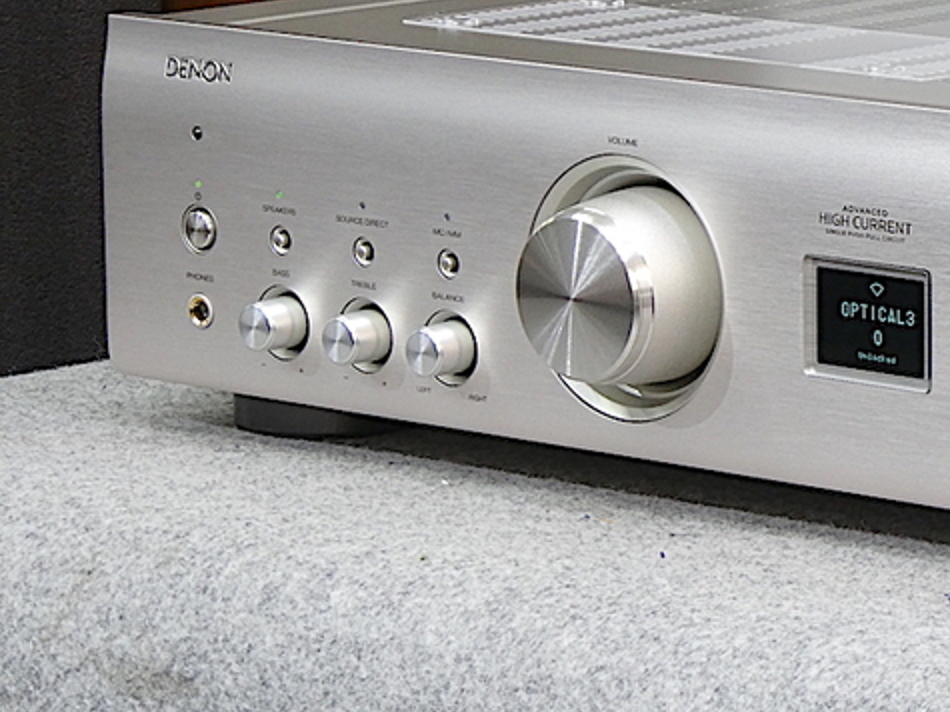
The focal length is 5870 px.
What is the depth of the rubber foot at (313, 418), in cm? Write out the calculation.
Edge pixels: (233, 406), (387, 430)
Real span ≈ 4.9 cm
Apparent span = √((387 - 233)² + (430 - 406)²) = 156 px
Depth = focal length × real span / apparent span = 5870 × 4.9 / 156 = 184.4 cm
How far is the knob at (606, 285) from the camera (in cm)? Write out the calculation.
Edge pixels: (515, 288), (722, 289)
Real span ≈ 5.9 cm
Apparent span = √((722 - 515)² + (289 - 288)²) = 207 px
Depth = focal length × real span / apparent span = 5870 × 5.9 / 207 = 167.3 cm
